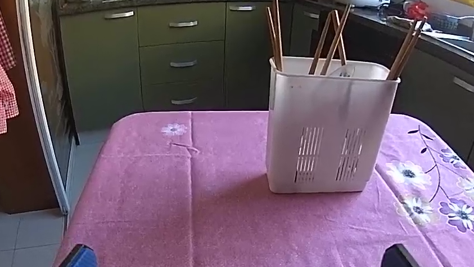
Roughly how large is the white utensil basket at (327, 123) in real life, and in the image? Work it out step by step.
Physical size ~ 16.4 cm
Edges: (329, 192), (335, 60)
Size in pixels = sqrt((335 - 329)**2 + (192 - 60)**2) = 132 px
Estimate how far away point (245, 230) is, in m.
0.375
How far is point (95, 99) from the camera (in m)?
1.763
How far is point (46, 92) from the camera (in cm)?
126.5
